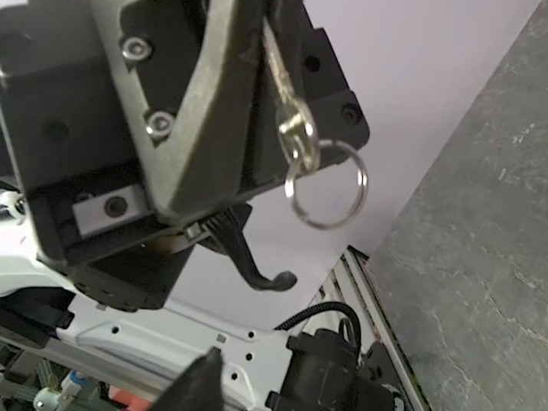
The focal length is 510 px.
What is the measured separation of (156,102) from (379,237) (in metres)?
0.730

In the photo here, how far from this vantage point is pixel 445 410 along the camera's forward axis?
53.3 centimetres

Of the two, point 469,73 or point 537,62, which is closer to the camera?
point 537,62

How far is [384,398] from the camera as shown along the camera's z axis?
0.569m

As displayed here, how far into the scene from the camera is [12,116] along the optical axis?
159 mm

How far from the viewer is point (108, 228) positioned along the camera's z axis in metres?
0.169

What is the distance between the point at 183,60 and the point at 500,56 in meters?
0.747

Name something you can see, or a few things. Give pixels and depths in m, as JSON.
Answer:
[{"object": "small silver key", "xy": [280, 69], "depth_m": 0.113}]

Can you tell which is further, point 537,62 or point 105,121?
point 537,62

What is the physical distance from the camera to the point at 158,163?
0.148m

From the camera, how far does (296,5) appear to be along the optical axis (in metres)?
0.106

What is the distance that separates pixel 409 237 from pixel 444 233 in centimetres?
7.7

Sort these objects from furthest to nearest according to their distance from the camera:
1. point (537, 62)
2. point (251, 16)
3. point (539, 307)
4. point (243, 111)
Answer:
point (537, 62), point (539, 307), point (243, 111), point (251, 16)

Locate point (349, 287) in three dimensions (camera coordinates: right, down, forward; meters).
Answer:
(0.119, 0.112, 0.809)

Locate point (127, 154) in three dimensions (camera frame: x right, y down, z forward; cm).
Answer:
(-4.0, -1.5, 16.6)

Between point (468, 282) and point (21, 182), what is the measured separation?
51.3 centimetres

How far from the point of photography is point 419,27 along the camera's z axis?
0.737 metres

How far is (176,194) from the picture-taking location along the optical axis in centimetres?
14.5
